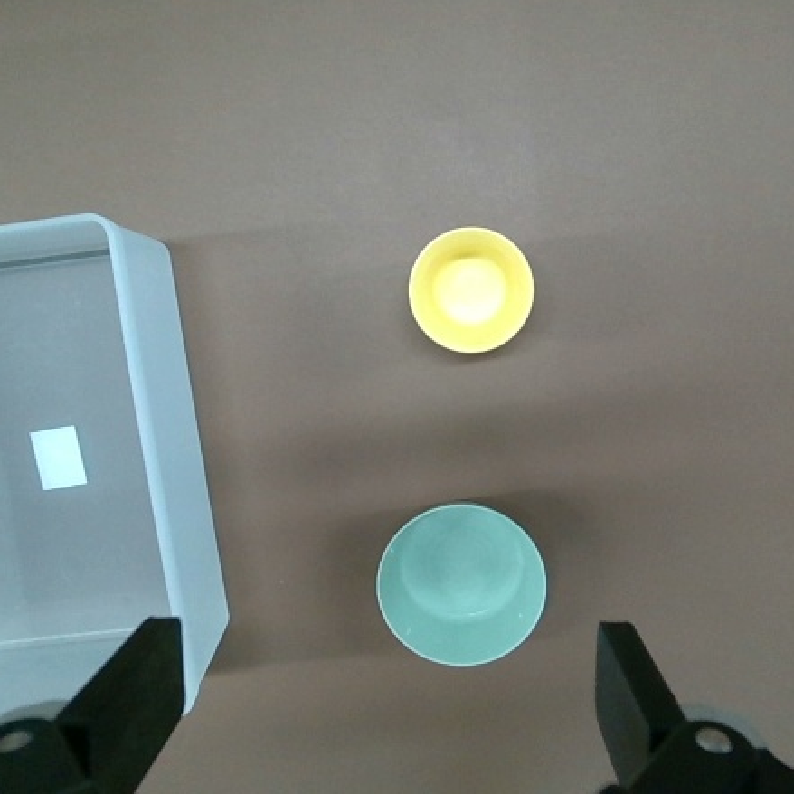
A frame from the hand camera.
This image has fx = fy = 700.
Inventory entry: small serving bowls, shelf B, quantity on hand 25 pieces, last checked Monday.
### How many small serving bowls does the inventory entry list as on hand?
25 pieces

### Can you tell me the distance from the gripper's fingers to the cup seen at (471,290)?
Roughly 36.1 cm.

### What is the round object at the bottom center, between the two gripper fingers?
It looks like a teal bowl.

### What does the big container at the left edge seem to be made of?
Probably plastic

### What advance is still needed to bring the fingertips level with the bowl seen at (460,583)?
Approx. 37.1 cm.

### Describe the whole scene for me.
Two round, open dishes, one yellow and one teal, sit on a plain brownish-gray surface. A pale blue bin with a small white square inside is partly in view on the left. Two black gripper fingers reach in from the bottom corners.

